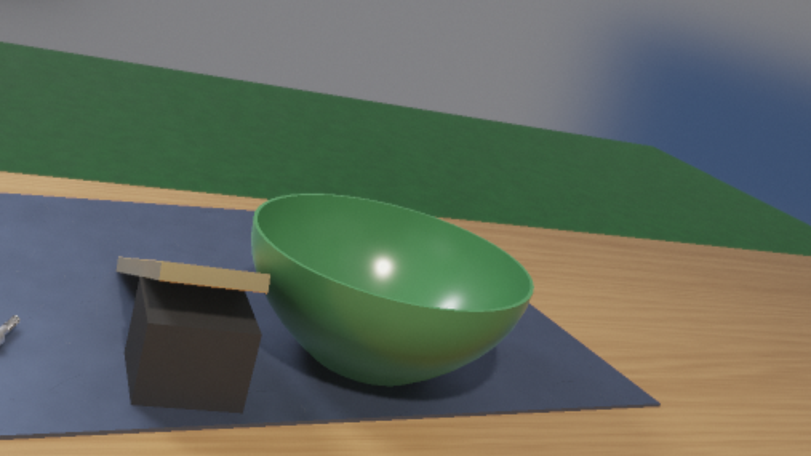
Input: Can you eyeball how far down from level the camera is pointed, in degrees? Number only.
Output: 17
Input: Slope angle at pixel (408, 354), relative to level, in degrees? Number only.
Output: 60
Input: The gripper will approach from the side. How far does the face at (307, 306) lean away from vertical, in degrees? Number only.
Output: 21
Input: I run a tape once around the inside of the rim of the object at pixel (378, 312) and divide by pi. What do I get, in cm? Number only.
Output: 19.5
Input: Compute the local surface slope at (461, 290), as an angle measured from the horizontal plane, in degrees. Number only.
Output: 58
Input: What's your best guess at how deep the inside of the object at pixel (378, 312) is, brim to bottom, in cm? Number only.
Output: 8.0
